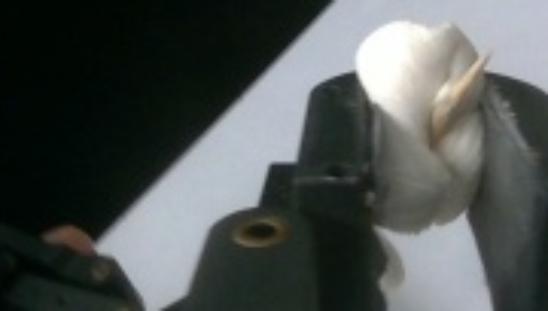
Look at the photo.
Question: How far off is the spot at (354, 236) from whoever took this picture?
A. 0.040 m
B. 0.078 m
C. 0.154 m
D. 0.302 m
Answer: B

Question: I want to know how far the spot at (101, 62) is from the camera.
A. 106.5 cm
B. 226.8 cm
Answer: A

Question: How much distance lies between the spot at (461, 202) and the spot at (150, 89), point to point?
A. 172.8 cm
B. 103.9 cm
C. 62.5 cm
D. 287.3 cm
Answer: B

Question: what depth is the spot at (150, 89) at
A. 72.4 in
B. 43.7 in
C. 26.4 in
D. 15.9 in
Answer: B

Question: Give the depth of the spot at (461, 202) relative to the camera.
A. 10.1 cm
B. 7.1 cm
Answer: A

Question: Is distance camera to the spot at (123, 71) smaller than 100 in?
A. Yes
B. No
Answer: A

